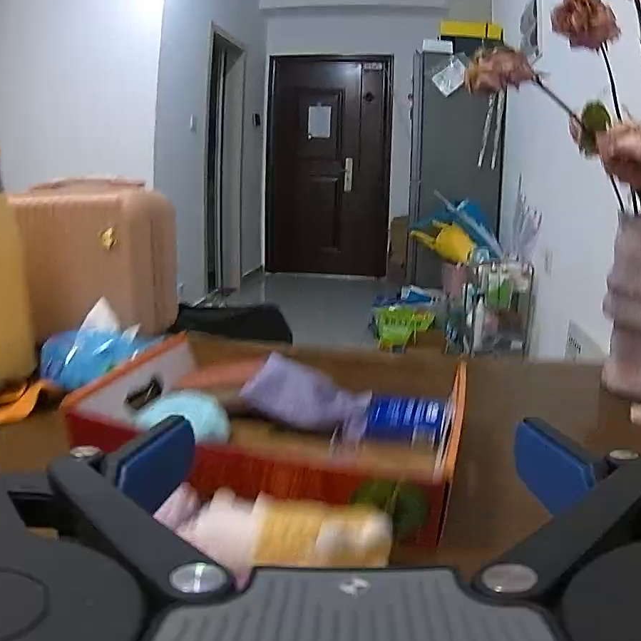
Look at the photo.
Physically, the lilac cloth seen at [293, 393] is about 123 mm in length.
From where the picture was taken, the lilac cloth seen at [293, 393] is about 533 mm away.
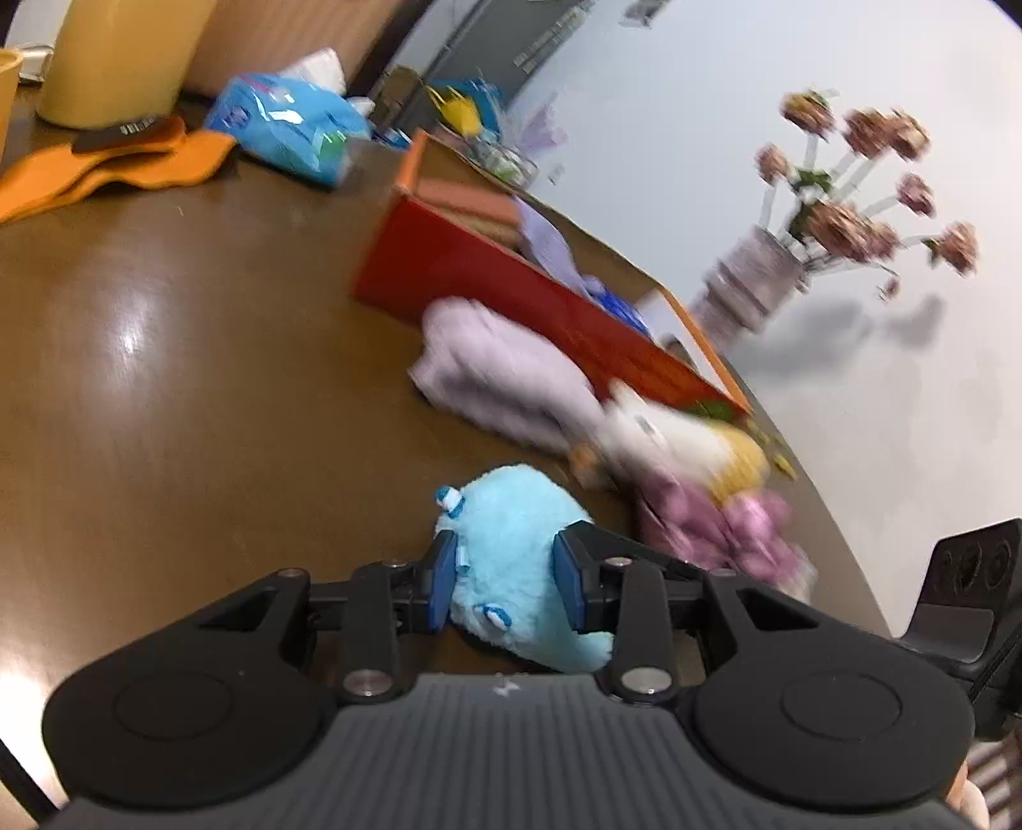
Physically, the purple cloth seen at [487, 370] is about 107 mm in length.
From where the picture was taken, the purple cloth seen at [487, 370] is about 232 mm away.
